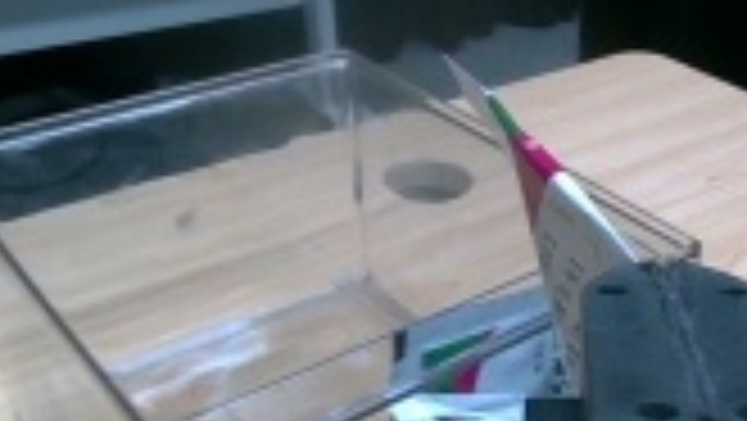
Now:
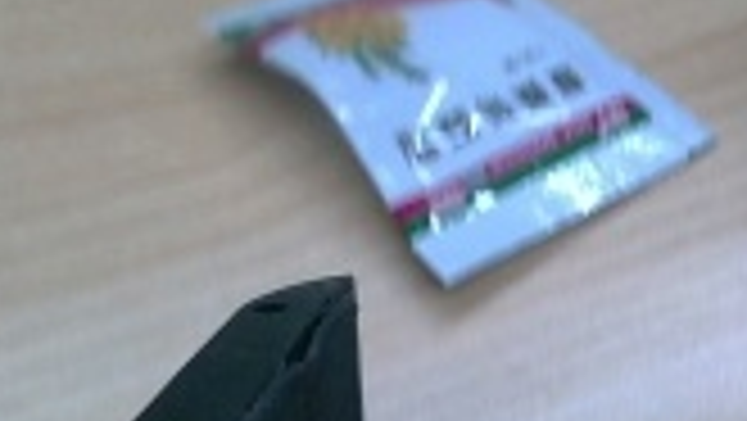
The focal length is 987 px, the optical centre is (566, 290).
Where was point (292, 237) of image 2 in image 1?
out of view
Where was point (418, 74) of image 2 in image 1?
out of view
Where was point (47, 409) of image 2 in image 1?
out of view
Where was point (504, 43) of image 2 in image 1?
out of view
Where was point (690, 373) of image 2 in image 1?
out of view
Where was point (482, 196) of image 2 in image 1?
out of view
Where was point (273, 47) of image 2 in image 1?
out of view
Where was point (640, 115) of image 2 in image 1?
out of view
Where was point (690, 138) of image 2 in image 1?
out of view
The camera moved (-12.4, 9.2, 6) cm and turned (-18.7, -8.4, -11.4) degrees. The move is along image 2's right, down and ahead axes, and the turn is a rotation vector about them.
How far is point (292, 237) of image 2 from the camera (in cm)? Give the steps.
In image 1: out of view, so can't triangulate
Estimated depth ≈ 17.7 cm
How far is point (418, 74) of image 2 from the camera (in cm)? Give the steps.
In image 1: out of view, so can't triangulate
Estimated depth ≈ 19.0 cm
